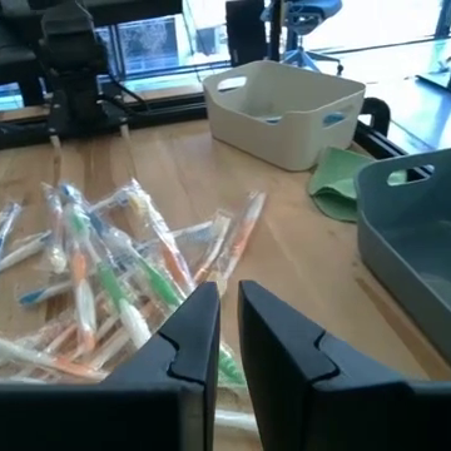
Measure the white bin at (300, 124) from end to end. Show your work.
Actual size ≈ 20.0 cm
Opposite edges: (205, 98), (352, 132)
Apparent size = √((352 - 205)² + (132 - 98)²) = 151 px
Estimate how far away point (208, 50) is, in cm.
349.3
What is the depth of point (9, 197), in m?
0.51
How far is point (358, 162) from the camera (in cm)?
48.1
